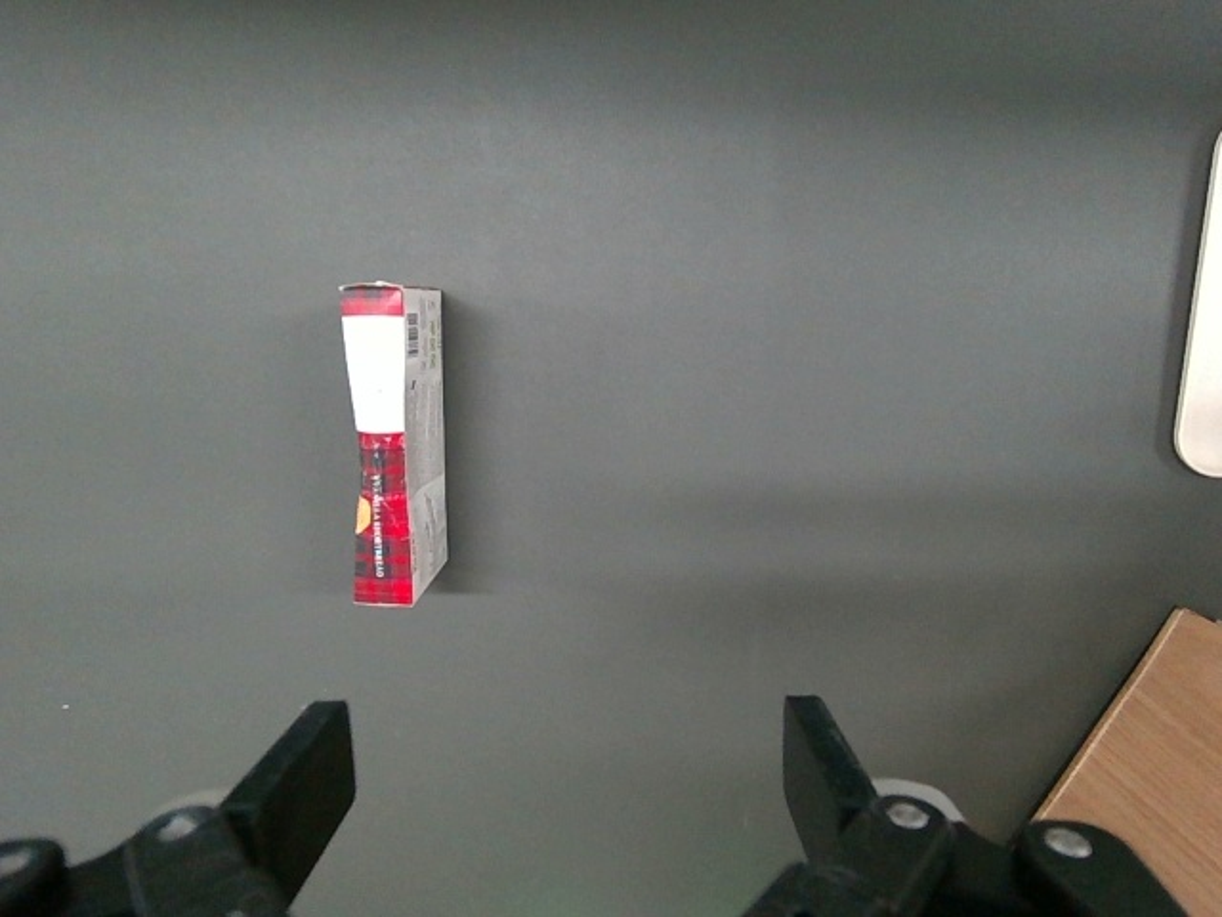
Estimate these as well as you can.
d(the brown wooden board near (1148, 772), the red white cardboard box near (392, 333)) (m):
0.623
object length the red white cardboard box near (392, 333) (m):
0.207
